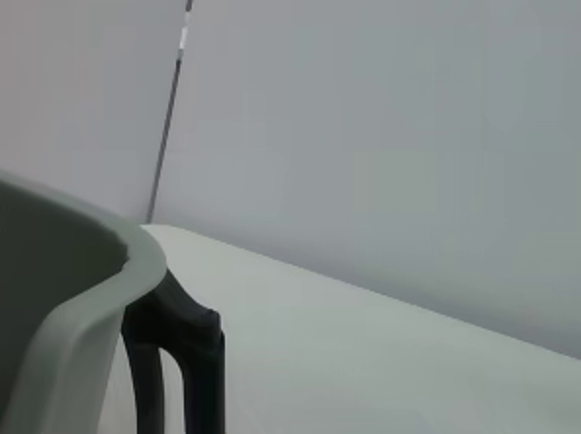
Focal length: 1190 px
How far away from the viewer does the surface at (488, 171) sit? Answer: Around 87.1 cm.
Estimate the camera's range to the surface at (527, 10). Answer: Around 83.8 cm.
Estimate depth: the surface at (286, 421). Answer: Around 66.8 cm.
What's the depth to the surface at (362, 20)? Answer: Around 87.6 cm.
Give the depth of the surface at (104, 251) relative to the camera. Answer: Around 32.6 cm.
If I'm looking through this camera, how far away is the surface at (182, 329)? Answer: Around 49.3 cm.
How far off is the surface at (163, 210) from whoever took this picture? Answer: Around 95.8 cm.
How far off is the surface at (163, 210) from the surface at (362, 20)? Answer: Around 22.2 cm.
